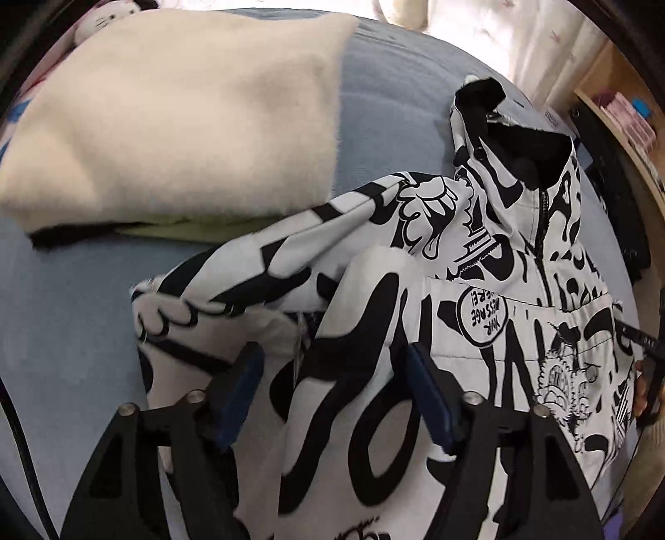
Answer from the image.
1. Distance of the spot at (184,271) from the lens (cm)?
9.2 centimeters
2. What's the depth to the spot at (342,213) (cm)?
11.0 centimeters
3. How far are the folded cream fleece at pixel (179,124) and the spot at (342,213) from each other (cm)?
8.8 centimeters
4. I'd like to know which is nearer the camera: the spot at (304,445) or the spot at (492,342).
the spot at (304,445)
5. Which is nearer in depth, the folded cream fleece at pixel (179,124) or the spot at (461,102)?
the folded cream fleece at pixel (179,124)
